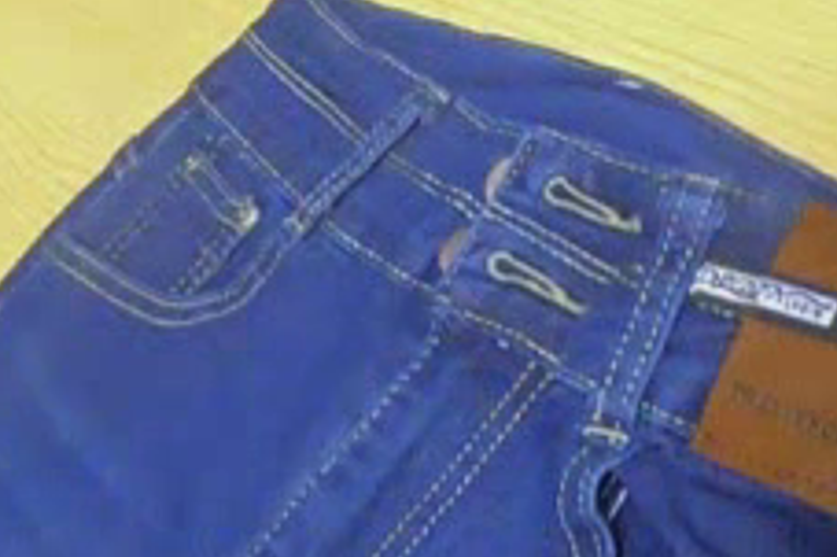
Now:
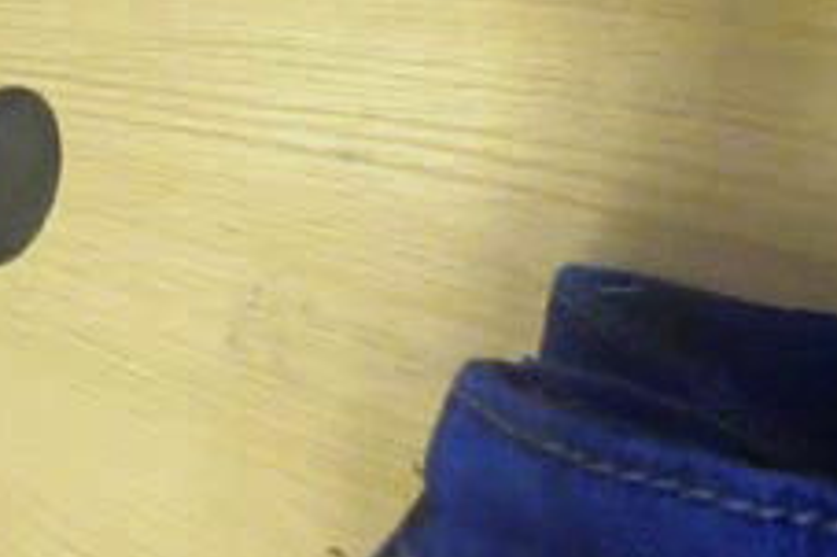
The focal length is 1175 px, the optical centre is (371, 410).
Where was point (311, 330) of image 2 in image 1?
[194, 15]
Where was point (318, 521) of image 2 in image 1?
[139, 106]
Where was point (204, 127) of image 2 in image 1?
out of view
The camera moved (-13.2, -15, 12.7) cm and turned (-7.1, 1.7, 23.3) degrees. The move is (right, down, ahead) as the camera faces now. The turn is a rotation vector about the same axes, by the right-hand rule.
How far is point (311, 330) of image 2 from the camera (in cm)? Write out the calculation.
In image 1: (194, 15)
Lens distortion: too large to triangulate
Depth ≈ 25.5 cm
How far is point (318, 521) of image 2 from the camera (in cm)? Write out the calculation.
In image 1: (139, 106)
Lens distortion: too large to triangulate
Depth ≈ 25.0 cm
